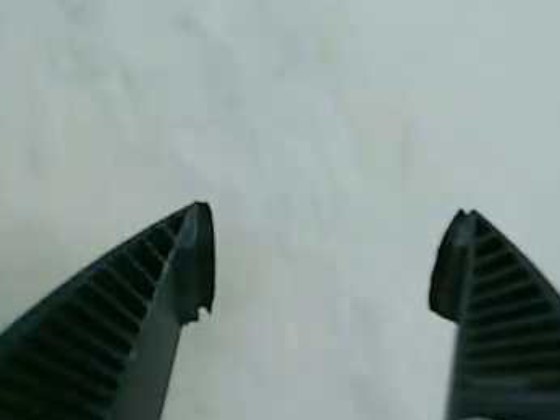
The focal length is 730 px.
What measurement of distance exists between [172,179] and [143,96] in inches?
1.24

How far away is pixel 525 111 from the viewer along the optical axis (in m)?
0.232

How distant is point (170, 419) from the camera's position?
210mm

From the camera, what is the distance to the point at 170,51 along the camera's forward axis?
0.244 meters

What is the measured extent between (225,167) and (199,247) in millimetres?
107

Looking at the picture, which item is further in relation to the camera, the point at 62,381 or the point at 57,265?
the point at 57,265

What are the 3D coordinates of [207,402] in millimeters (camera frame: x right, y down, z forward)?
(-20, 54, 210)

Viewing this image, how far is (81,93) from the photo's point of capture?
9.48 inches

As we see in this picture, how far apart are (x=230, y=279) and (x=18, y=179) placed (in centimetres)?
7.6

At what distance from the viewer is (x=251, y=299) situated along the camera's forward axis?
21.8 cm

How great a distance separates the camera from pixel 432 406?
0.681ft

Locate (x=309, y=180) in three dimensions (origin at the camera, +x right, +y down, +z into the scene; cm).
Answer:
(0.9, -0.9, 22.8)

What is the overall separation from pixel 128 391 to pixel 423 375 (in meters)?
0.131

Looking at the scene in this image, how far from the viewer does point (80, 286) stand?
0.108m

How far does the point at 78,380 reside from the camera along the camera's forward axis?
0.093m

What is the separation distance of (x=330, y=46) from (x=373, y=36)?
0.015m

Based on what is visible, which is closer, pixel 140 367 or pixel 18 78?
pixel 140 367

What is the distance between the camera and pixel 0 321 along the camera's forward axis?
219 millimetres

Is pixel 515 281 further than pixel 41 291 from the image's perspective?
No

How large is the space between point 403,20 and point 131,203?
0.358ft

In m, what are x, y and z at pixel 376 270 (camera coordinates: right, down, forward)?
(0.028, 0.018, 0.219)
